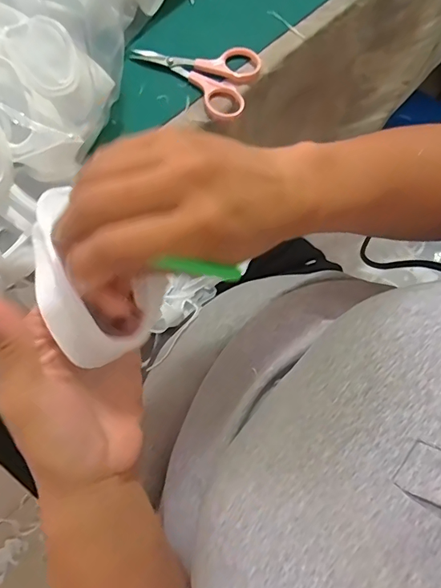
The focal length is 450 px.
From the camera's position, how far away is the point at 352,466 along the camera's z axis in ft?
0.669

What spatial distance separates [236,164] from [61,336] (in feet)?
0.400

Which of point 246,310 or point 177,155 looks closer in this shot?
point 177,155

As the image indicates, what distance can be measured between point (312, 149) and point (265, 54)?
0.188 metres

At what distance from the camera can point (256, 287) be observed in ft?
1.377

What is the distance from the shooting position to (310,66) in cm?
42.6

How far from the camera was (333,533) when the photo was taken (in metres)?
0.190

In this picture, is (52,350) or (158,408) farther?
(158,408)

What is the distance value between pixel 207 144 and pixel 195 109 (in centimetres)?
18.6

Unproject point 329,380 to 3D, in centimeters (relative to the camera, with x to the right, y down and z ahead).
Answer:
(5.9, 4.7, 24.4)

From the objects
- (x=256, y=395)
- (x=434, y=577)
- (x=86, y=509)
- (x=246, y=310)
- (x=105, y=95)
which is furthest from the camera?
(x=246, y=310)

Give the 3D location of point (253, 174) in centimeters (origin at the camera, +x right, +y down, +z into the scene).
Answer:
(1.6, -5.9, 22.0)

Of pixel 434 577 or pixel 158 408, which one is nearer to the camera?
pixel 434 577

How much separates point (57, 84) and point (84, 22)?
2.98 inches

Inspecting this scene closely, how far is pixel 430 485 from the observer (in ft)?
0.581

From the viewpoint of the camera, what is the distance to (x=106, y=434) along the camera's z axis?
0.234 m

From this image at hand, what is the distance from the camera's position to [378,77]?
0.518 m

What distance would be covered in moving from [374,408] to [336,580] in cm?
7.6

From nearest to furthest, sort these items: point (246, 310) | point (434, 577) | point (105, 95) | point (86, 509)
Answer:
point (434, 577)
point (86, 509)
point (105, 95)
point (246, 310)

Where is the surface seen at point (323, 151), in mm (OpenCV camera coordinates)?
(58, -81, 254)

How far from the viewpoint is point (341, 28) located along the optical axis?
42.2cm

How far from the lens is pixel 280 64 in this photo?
0.398 meters

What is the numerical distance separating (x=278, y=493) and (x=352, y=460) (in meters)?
0.039
